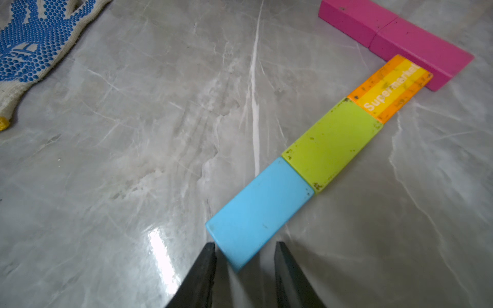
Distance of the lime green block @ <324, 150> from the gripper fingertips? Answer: 2.8in.
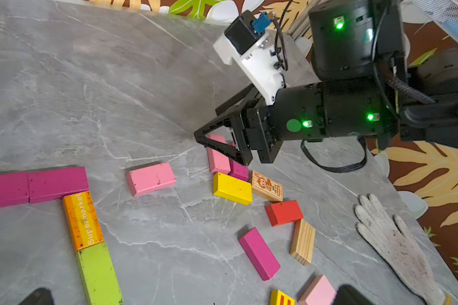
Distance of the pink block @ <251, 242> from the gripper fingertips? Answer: 12.5in.
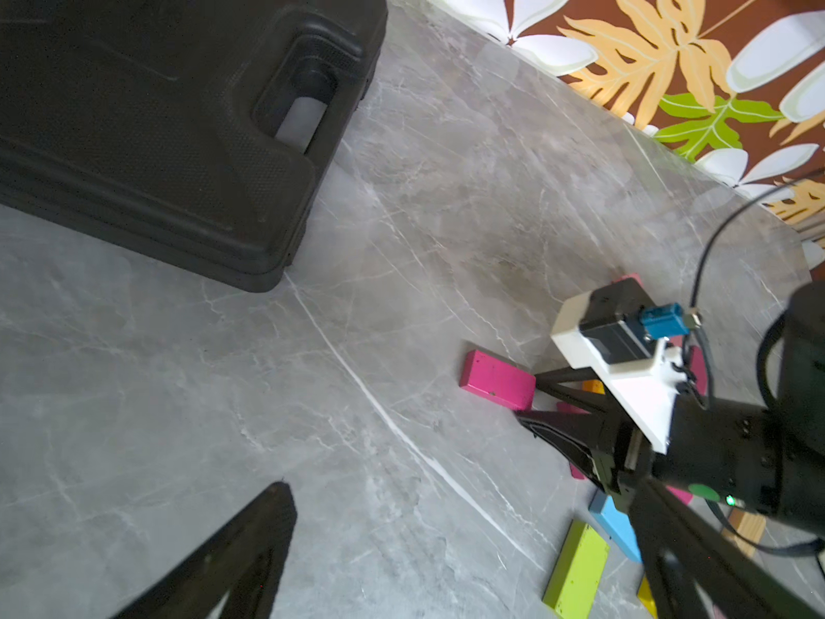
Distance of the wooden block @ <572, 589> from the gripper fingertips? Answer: 8.9in.
